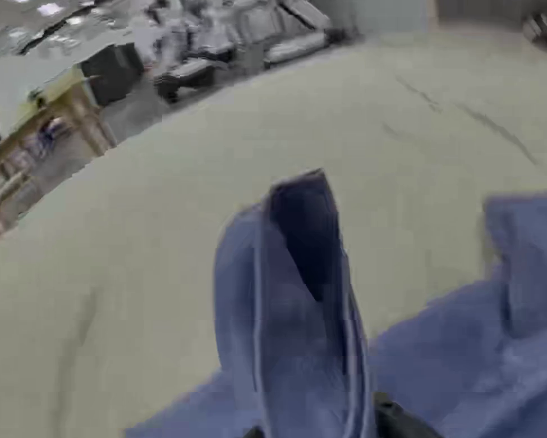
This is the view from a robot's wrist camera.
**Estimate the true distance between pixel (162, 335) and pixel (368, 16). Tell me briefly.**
Straight-line distance, pixel (162, 335) to pixel (368, 16): 3320 mm.

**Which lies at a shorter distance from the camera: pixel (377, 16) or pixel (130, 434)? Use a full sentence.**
Between pixel (377, 16) and pixel (130, 434), the lens is nearest to pixel (130, 434).

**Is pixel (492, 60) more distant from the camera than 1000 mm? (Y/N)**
N

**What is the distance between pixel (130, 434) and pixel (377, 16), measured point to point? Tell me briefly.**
The 3D distance between pixel (130, 434) and pixel (377, 16) comes to 3338 mm.

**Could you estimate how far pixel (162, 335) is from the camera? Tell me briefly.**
The camera depth at pixel (162, 335) is 254 mm.

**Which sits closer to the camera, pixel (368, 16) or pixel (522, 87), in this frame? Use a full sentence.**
Between pixel (368, 16) and pixel (522, 87), the one that comes first in depth is pixel (522, 87).

